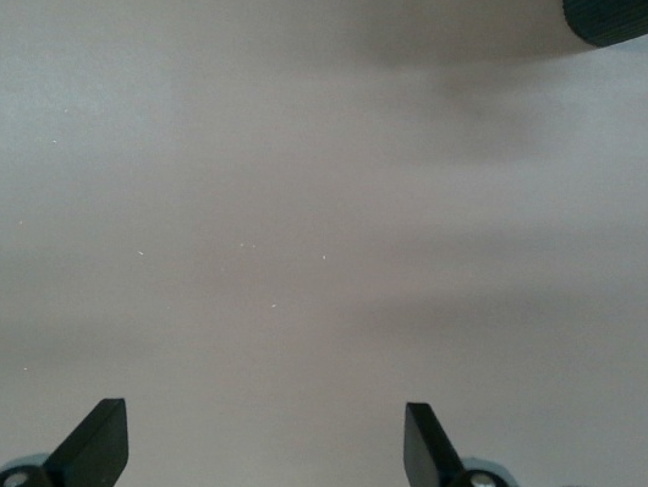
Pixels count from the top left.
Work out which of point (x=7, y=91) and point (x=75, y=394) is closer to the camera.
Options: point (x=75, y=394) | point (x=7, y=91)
point (x=7, y=91)
